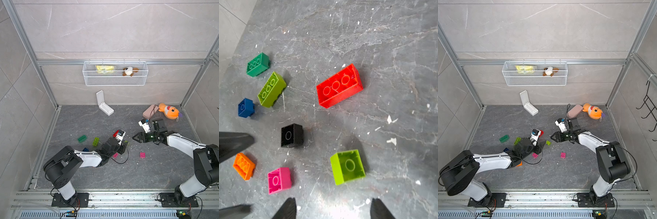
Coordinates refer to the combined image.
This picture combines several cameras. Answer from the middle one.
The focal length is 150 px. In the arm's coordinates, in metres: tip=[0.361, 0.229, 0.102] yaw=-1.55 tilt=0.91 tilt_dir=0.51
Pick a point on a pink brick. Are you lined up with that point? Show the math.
Pink brick: pixel (279, 179)
Spot straight below the gripper: (376, 190)
Error right in the image: about -0.150 m
Error up in the image: about 0.007 m
Image right, in the arm's axes = (cos(yaw), sin(yaw)) = (cos(-1.55), sin(-1.55)) = (0.021, -1.000)
Image up, in the arm's axes = (-sin(yaw), cos(yaw)) = (1.000, 0.021)
Move = error right * image right + error up * image up = -0.150 * (0.021, -1.000) + 0.007 * (1.000, 0.021) = (0.004, 0.150) m
New position = tip + move = (0.361, 0.229) + (0.004, 0.150) = (0.365, 0.379) m
Length of the move = sqrt(0.004^2 + 0.150^2) = 0.150 m
Lined up (within 0.02 m)? 0.150 >= 0.02, so no
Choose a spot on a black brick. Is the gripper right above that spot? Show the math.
Black brick: pixel (291, 135)
Spot straight below the gripper: (376, 190)
Error right in the image: about -0.125 m
Error up in the image: about 0.071 m
Image right, in the arm's axes = (cos(yaw), sin(yaw)) = (cos(-1.55), sin(-1.55)) = (0.021, -1.000)
Image up, in the arm's axes = (-sin(yaw), cos(yaw)) = (1.000, 0.021)
Move = error right * image right + error up * image up = -0.125 * (0.021, -1.000) + 0.071 * (1.000, 0.021) = (0.068, 0.126) m
New position = tip + move = (0.361, 0.229) + (0.068, 0.126) = (0.429, 0.355) m
Length of the move = sqrt(0.068^2 + 0.126^2) = 0.143 m
Lined up (within 0.02 m)? 0.143 >= 0.02, so no
